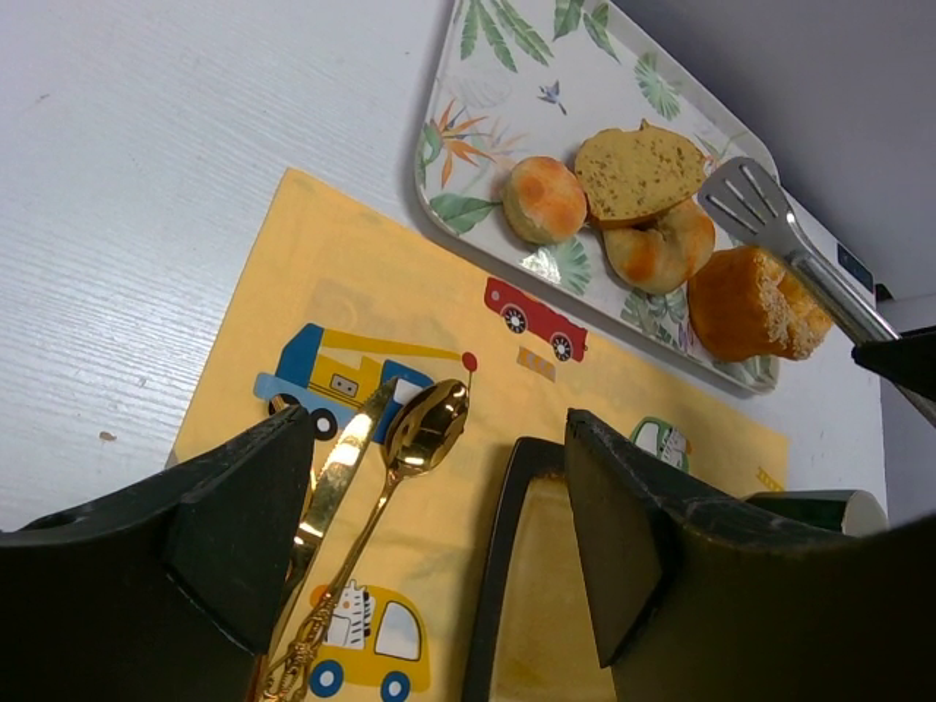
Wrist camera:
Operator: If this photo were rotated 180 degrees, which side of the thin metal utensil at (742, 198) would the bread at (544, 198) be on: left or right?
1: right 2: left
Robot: 1
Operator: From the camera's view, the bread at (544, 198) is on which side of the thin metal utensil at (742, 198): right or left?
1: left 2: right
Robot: 1
